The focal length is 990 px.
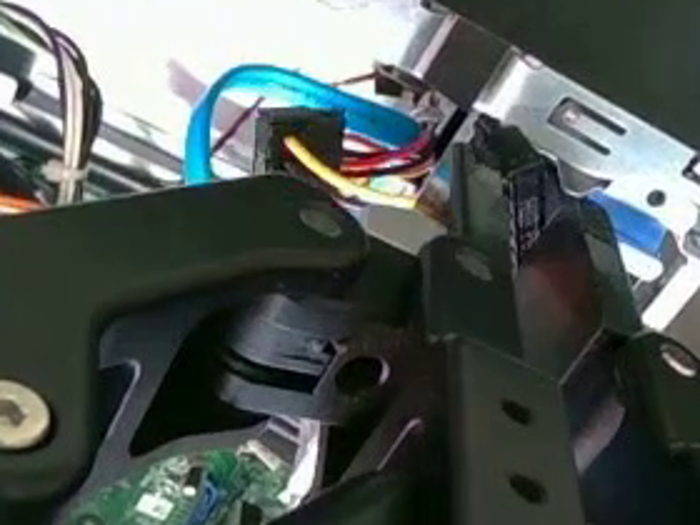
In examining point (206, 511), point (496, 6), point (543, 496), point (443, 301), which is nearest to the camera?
point (543, 496)

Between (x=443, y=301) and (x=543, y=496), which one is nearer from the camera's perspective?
(x=543, y=496)

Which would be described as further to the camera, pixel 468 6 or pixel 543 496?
pixel 468 6

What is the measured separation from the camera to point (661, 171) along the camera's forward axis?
152 mm

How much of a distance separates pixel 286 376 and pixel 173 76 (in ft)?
0.766

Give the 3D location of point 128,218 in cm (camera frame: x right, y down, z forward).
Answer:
(-2.1, -0.4, 9.9)

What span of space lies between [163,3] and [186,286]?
0.793 ft

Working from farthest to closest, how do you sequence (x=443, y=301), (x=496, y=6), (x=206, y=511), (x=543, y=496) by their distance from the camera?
1. (x=206, y=511)
2. (x=496, y=6)
3. (x=443, y=301)
4. (x=543, y=496)

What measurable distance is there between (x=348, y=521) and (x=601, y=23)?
0.283 ft

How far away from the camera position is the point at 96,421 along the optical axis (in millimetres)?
77

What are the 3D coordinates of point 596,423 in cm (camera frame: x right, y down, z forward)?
(3.1, 2.0, 12.2)

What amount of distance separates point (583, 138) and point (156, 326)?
0.081 meters

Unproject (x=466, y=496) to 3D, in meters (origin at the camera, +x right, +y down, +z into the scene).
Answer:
(0.009, 0.019, 0.078)

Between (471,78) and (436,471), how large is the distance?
78 mm

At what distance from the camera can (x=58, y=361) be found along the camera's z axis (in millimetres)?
79

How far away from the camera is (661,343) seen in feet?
0.408

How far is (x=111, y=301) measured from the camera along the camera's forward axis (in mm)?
88

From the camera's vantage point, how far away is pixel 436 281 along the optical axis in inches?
4.45

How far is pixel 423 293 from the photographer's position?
0.366ft

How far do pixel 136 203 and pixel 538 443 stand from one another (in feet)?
0.153

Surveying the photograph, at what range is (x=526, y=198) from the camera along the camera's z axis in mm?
161

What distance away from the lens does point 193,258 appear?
3.87 inches
